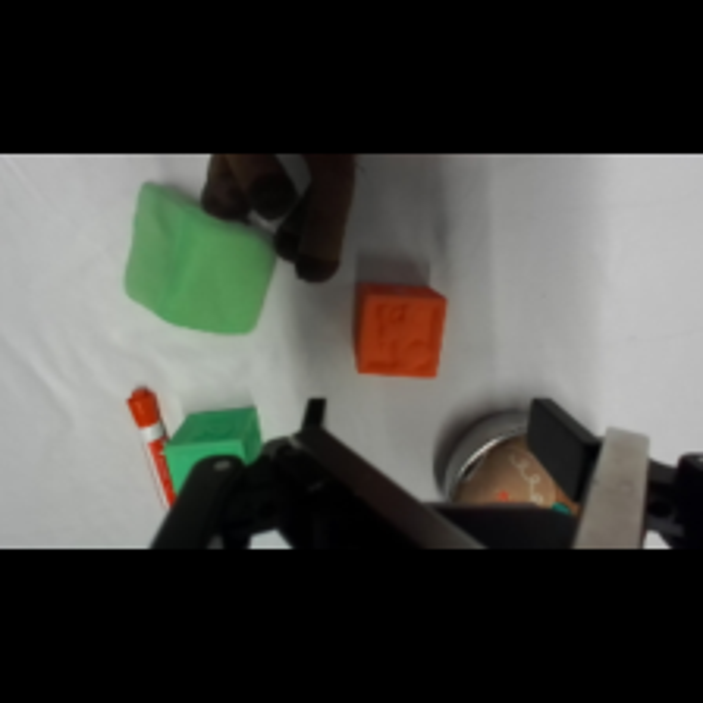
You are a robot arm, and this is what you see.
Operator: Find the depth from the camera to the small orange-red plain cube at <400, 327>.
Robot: Around 24.9 centimeters.
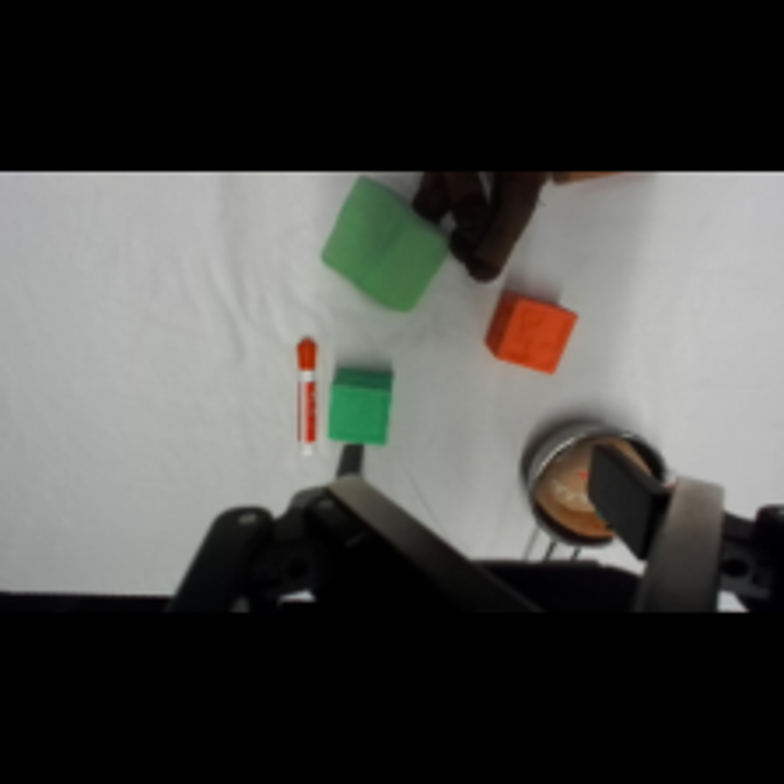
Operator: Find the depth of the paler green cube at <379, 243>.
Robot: Around 34.6 centimeters.
